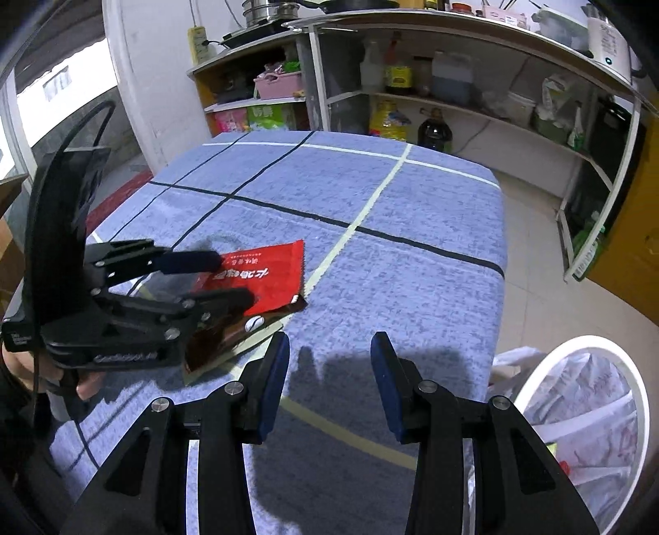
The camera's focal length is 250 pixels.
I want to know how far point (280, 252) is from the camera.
About 20.5 centimetres.

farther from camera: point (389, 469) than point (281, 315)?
No.

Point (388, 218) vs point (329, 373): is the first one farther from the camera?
Yes.

